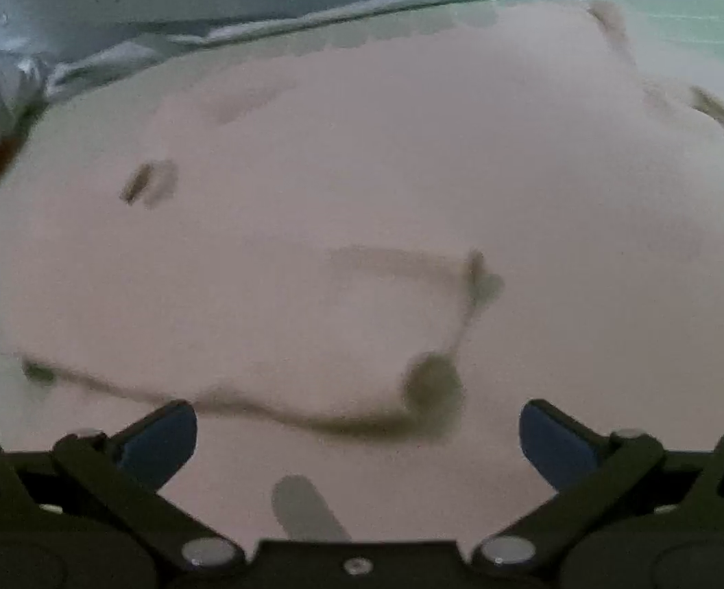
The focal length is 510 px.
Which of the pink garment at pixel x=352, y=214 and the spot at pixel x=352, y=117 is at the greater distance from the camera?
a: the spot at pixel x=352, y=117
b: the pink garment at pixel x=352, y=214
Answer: a
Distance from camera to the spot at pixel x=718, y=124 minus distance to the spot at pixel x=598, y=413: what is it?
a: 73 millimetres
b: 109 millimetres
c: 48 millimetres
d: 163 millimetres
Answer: a
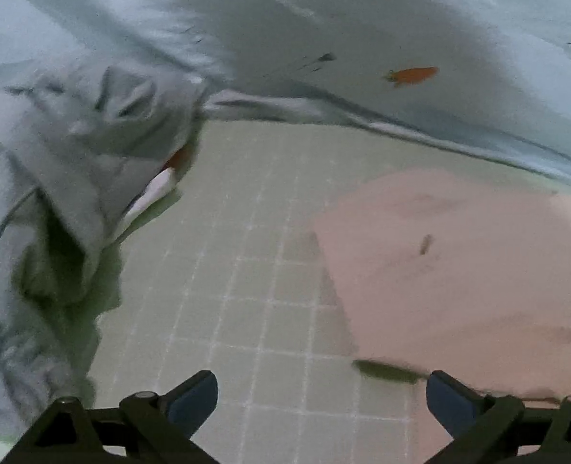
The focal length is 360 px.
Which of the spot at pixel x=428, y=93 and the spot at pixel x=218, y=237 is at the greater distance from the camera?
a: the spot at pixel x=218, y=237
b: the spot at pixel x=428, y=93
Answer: b
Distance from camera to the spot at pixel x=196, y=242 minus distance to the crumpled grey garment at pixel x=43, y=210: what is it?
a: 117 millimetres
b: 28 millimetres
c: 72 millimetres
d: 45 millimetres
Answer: a
